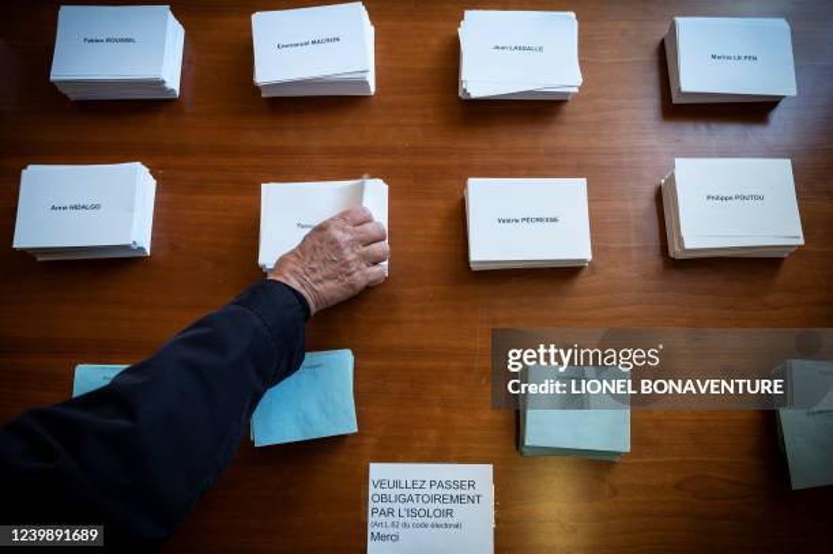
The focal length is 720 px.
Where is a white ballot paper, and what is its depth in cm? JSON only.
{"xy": [731, 208], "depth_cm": 83.7}
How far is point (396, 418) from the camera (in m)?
0.81
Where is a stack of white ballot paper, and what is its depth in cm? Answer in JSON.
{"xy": [86, 211], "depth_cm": 84.4}
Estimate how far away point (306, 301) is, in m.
0.79
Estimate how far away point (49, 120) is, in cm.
90.7
